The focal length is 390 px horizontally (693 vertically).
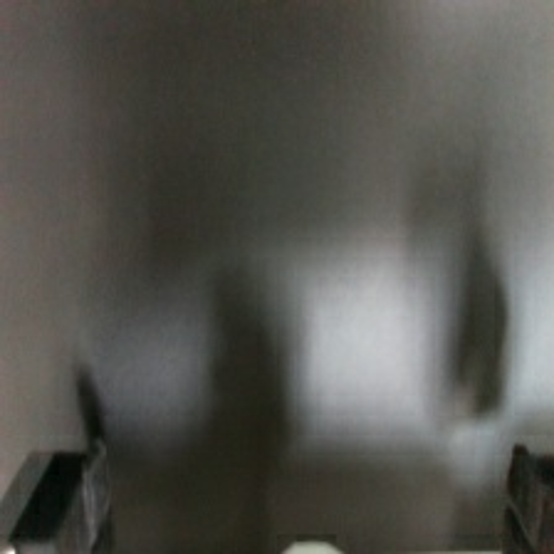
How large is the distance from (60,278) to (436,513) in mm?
94

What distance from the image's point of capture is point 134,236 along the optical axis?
7.6 centimetres

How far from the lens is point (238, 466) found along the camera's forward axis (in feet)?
0.303

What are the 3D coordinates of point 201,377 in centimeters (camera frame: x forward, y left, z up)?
(8.5, 1.7, -1.3)

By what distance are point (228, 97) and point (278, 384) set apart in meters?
0.037

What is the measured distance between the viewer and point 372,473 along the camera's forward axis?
9.7 cm

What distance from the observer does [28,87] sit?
67 millimetres

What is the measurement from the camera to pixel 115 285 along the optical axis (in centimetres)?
7.8

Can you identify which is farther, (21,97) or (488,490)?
(488,490)

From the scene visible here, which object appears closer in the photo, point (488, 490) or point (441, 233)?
point (441, 233)

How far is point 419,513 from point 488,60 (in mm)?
64

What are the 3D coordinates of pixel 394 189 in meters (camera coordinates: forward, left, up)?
(0.078, -0.023, 0.009)

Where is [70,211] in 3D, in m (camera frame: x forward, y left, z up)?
(0.073, 0.039, 0.006)

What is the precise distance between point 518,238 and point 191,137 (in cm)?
6.8

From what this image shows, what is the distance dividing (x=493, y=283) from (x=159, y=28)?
73 mm

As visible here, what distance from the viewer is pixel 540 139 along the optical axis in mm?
77

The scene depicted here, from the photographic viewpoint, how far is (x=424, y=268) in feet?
0.272

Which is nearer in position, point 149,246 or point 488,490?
point 149,246

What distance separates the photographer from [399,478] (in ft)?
0.321

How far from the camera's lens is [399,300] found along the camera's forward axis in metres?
0.084

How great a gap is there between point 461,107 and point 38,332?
8.7 cm
